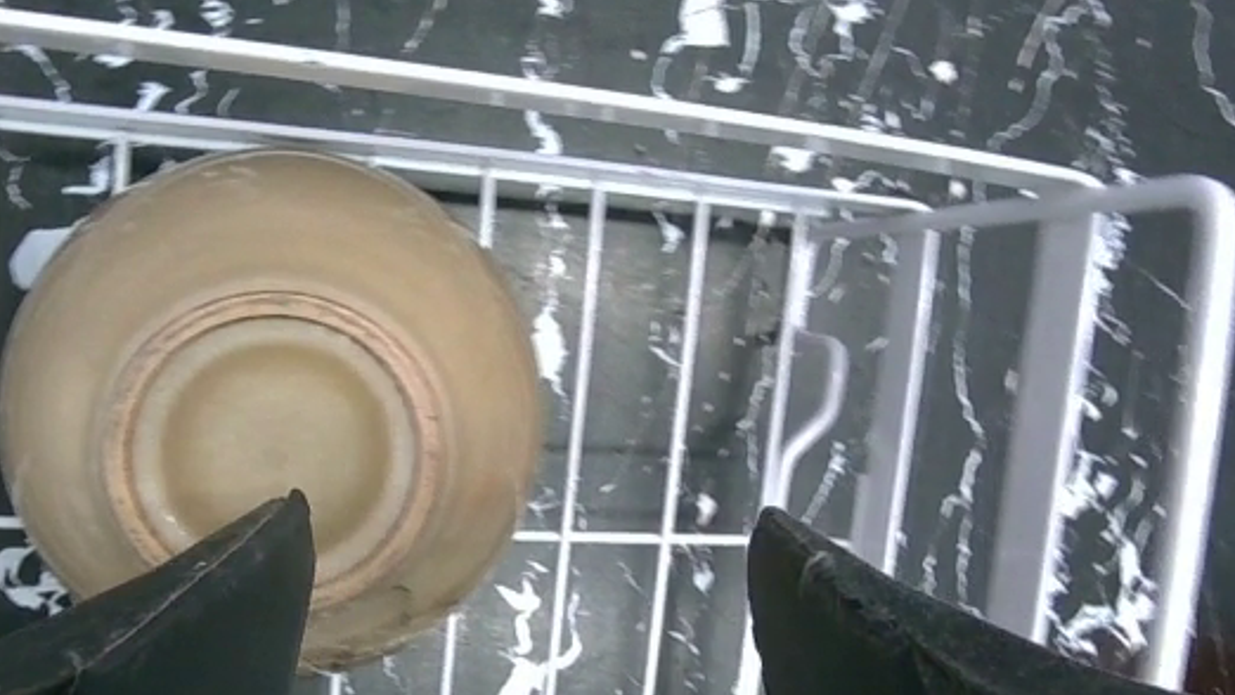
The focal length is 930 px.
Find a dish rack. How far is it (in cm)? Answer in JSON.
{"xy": [1065, 206], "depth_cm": 17.5}
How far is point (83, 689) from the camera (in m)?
0.08
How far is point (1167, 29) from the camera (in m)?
0.30
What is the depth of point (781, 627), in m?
0.13
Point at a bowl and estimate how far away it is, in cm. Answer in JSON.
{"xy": [266, 325], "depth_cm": 14.8}
